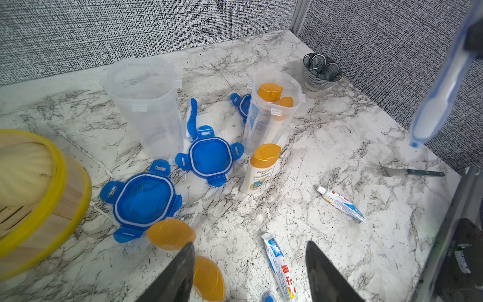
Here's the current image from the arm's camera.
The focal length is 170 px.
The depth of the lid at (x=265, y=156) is two hundred twelve millimetres.
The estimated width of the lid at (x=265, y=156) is thirty-one millimetres.
